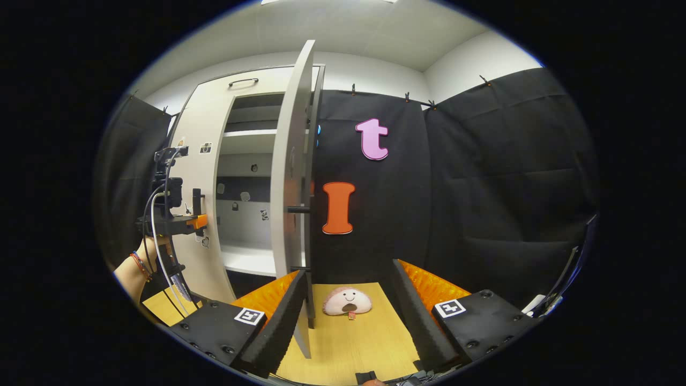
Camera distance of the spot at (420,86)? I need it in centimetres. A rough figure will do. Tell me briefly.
Measured from the camera, the spot at (420,86) is 82 cm away.
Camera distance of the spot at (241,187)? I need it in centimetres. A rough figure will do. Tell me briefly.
Measured from the camera, the spot at (241,187) is 37 cm away.
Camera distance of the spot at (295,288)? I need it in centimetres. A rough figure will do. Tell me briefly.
Measured from the camera, the spot at (295,288) is 10 cm away.
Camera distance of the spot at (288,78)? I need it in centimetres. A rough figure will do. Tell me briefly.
Measured from the camera, the spot at (288,78) is 22 cm away.
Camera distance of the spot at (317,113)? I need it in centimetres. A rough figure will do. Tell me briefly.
Measured from the camera, the spot at (317,113) is 22 cm away.
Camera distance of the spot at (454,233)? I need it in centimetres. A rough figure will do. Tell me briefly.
Measured from the camera, the spot at (454,233) is 45 cm away.
